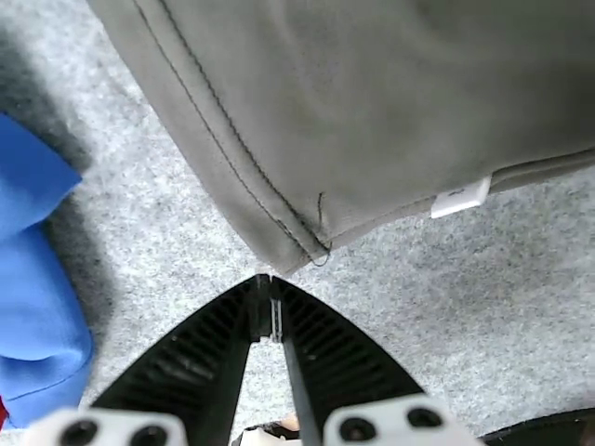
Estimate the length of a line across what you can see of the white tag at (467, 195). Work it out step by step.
Real size ≈ 2.0 cm
Edge pixels: (430, 210), (489, 188)
Size in pixels = √((489 − 430)² + (210 − 188)²) = 63 px
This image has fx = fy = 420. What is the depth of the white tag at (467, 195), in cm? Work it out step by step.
Depth = focal length × real size ÷ size in pixels = 420 × 2.0 ÷ 63 = 13.3 cm
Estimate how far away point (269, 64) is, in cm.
12.8
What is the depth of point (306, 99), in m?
0.135
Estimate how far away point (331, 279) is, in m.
0.175
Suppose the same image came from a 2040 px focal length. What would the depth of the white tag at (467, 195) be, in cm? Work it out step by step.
Depth = focal length × real size ÷ size in pixels = 2040 × 2.0 ÷ 63 = 64.8 cm
